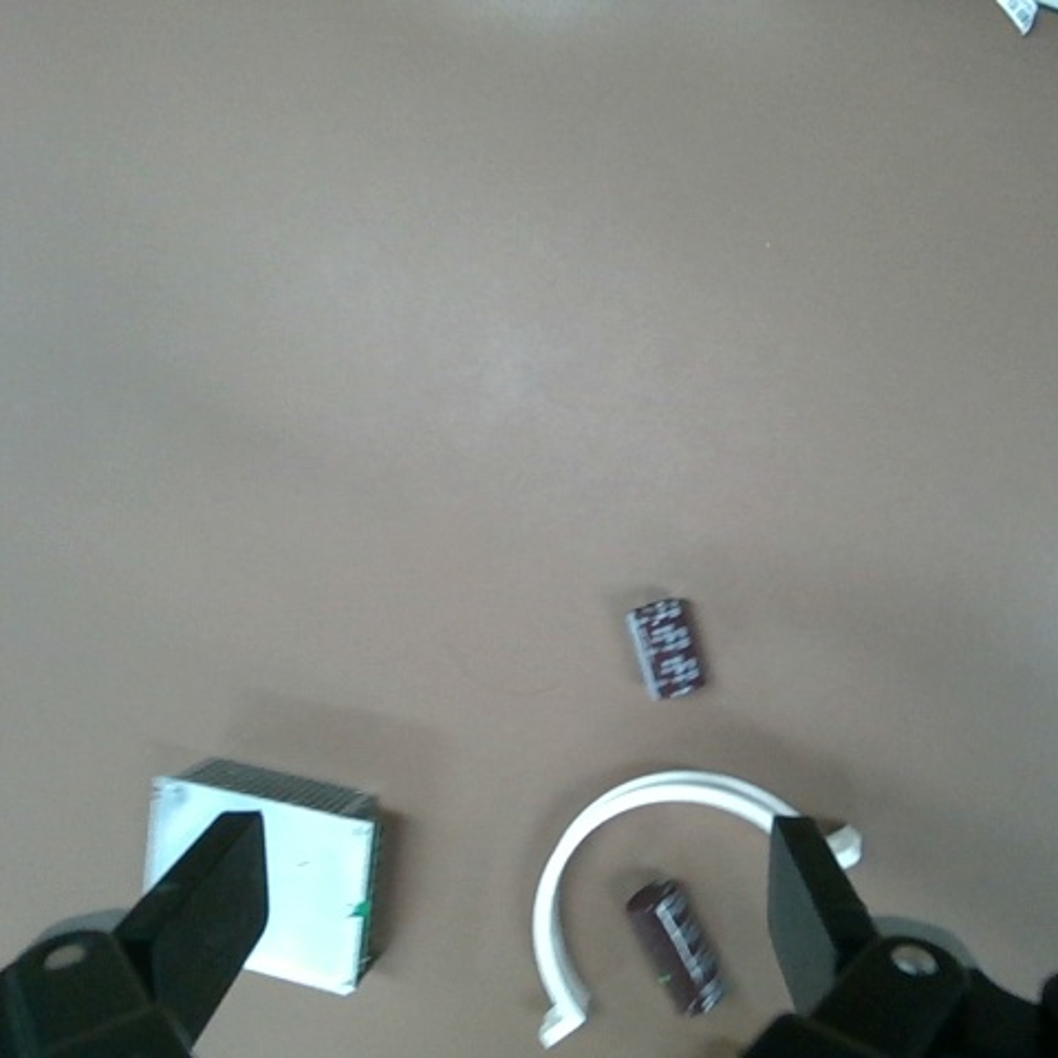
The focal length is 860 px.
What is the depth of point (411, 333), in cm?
46.9
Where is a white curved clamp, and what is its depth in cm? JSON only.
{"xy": [743, 799], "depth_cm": 43.2}
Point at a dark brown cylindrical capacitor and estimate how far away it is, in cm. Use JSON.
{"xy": [660, 909], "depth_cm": 43.9}
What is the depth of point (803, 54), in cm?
42.3
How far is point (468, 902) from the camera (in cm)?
48.4
